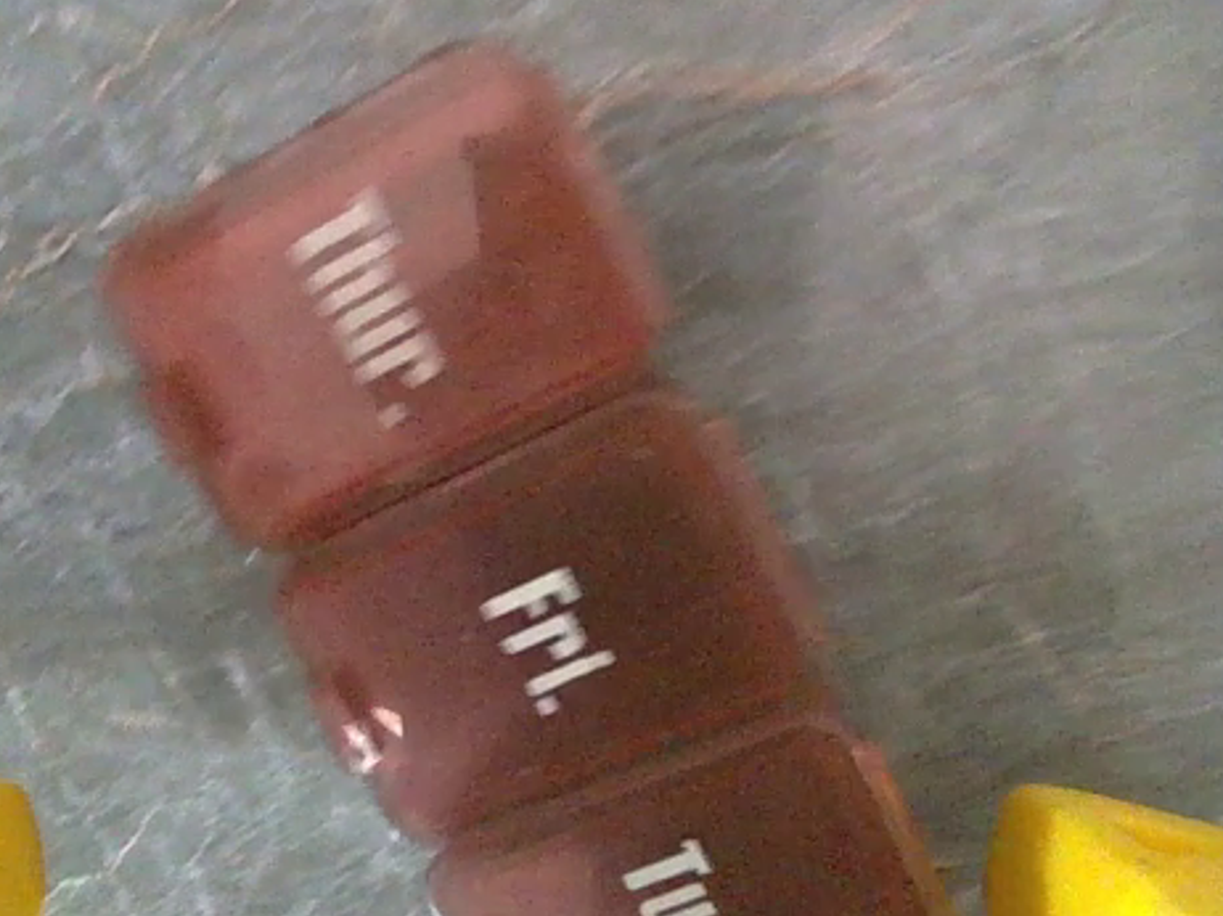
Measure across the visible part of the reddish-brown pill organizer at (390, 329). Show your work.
Real size ≈ 4.2 cm
Edge pixels: (350, 765), (778, 538)
Size in the image = √((778 - 350)² + (765 - 538)²) = 484 px
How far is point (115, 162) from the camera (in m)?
0.10
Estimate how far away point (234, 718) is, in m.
0.11
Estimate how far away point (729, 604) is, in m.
0.08
